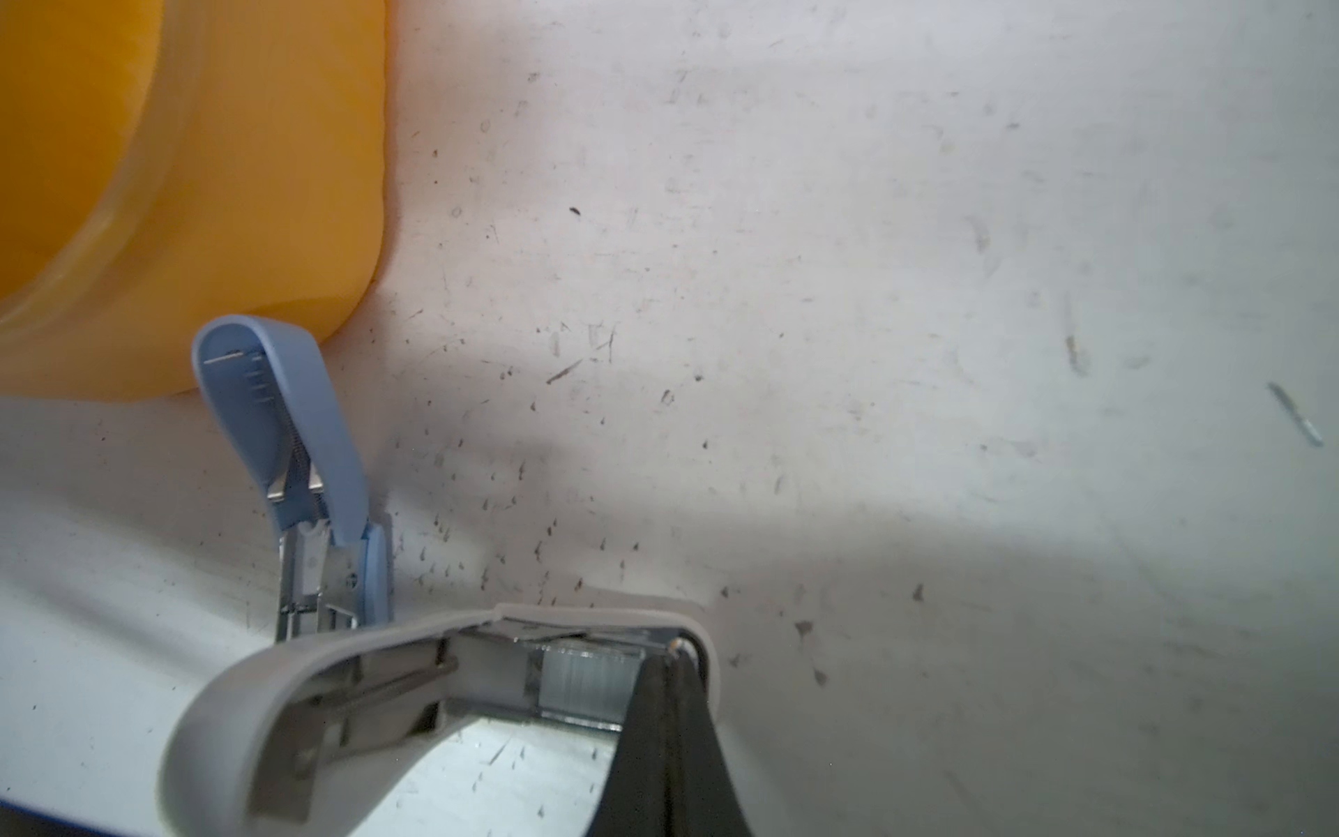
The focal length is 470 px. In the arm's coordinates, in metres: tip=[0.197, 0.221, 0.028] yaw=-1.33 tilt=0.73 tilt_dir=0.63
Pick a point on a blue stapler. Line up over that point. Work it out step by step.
Blue stapler: at (290, 436)
Spot straight below the gripper: (686, 654)
Error right in the picture ~ -0.102 m
Error up in the picture ~ 0.050 m
Picture right, in the arm's axes = (cos(yaw), sin(yaw)) = (cos(-1.33), sin(-1.33)) = (0.238, -0.971)
Picture up, in the arm's axes = (-sin(yaw), cos(yaw)) = (0.971, 0.238)
Move = error right * picture right + error up * picture up = -0.102 * (0.238, -0.971) + 0.050 * (0.971, 0.238) = (0.024, 0.111) m
Goal = tip + move = (0.197, 0.221) + (0.024, 0.111) = (0.221, 0.332) m
Distance to move = sqrt(0.024**2 + 0.111**2) = 0.114 m
Lined up before the move (within 0.02 m)? 0.114 >= 0.02, so no
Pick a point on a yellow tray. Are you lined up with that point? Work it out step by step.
Yellow tray: at (254, 181)
Spot straight below the gripper: (686, 654)
Error right in the picture ~ -0.088 m
Error up in the picture ~ 0.101 m
Picture right, in the arm's axes = (cos(yaw), sin(yaw)) = (cos(-1.33), sin(-1.33)) = (0.238, -0.971)
Picture up, in the arm's axes = (-sin(yaw), cos(yaw)) = (0.971, 0.238)
Move = error right * picture right + error up * picture up = -0.088 * (0.238, -0.971) + 0.101 * (0.971, 0.238) = (0.077, 0.109) m
Goal = tip + move = (0.197, 0.221) + (0.077, 0.109) = (0.274, 0.330) m
Distance to move = sqrt(0.077**2 + 0.109**2) = 0.133 m
Lined up (within 0.02 m)? 0.133 >= 0.02, so no
